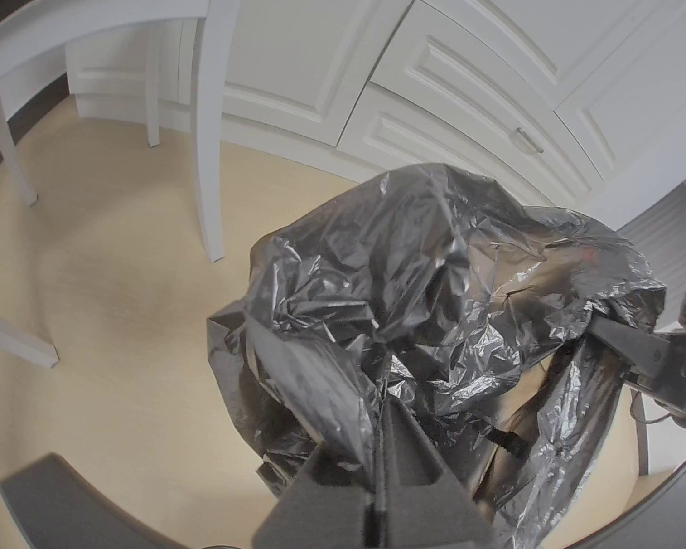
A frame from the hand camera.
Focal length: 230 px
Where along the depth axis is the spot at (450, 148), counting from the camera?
Approx. 49.5 cm
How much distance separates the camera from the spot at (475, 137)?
Approx. 44.6 cm
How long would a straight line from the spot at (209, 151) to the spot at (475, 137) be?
Approx. 53.9 cm
